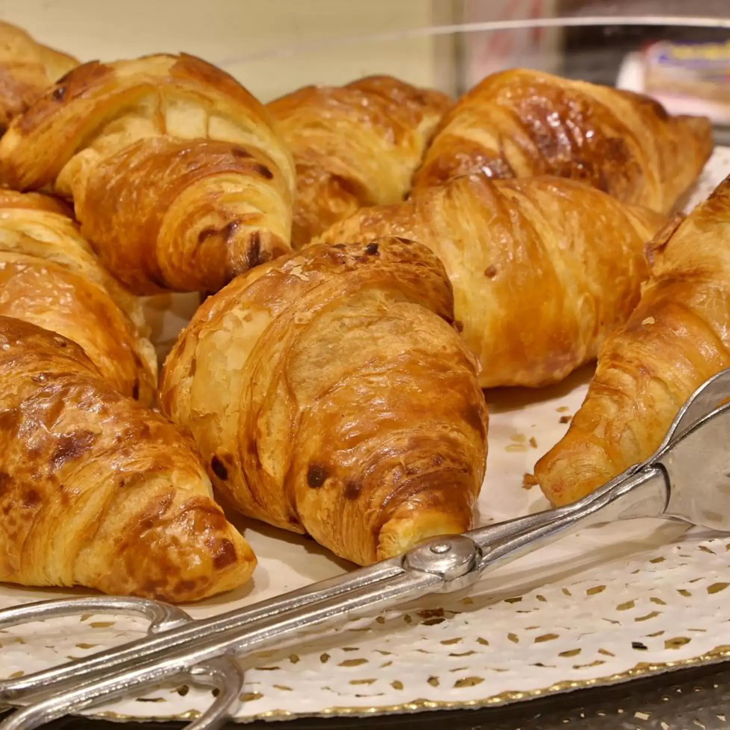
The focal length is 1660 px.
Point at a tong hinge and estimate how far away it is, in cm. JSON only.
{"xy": [445, 560], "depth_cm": 39.2}
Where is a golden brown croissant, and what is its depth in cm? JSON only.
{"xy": [21, 471], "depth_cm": 43.4}
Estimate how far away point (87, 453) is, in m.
0.434
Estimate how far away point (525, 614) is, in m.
0.410
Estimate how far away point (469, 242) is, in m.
0.531
